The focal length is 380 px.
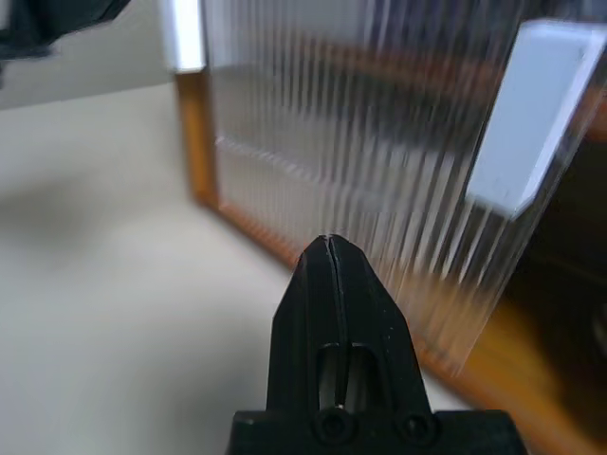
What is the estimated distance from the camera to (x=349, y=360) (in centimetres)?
7.1

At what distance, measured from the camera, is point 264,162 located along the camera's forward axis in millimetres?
266

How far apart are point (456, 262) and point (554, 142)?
7.0 cm

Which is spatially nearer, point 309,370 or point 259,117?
point 309,370

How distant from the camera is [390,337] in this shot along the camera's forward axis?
0.07m

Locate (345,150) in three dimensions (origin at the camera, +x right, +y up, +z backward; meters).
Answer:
(0.026, 0.042, -0.207)

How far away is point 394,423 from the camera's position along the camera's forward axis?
5.9 centimetres

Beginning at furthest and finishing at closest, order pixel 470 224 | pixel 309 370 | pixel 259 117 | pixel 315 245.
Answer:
pixel 259 117 > pixel 470 224 > pixel 315 245 > pixel 309 370

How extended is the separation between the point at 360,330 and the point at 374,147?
0.14 metres

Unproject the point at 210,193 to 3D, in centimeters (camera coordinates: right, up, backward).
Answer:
(-8.1, 3.1, -34.6)

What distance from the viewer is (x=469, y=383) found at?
0.689 ft

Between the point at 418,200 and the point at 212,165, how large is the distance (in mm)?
194

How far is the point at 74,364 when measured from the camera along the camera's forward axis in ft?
0.74

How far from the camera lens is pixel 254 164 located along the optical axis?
0.906ft

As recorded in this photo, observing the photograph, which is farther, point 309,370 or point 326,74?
point 326,74

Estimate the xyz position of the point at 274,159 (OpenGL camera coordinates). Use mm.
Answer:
(-16, 46, -255)

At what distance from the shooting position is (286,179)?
0.838 ft

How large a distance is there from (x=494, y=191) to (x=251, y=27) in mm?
161

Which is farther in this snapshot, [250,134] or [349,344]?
[250,134]

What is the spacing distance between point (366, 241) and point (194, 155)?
0.18m

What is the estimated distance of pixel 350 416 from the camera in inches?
2.32

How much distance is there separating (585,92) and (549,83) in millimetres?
12

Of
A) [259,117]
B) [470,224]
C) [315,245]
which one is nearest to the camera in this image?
[315,245]
